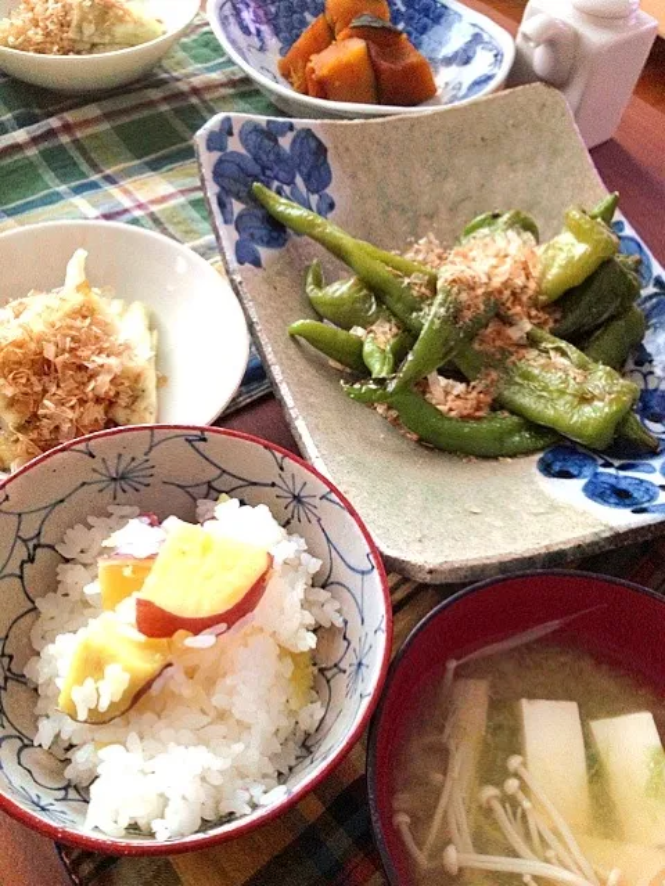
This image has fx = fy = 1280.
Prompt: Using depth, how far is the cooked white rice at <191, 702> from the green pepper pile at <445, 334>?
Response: ~18.8 centimeters

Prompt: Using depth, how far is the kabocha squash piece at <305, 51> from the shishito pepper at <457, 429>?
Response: ~26.1 centimeters

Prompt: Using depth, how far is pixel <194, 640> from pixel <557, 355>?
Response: ~21.1 centimeters

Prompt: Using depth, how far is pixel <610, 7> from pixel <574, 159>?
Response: ~8.0 centimeters

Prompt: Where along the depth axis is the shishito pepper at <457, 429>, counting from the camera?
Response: ~48.7 centimeters

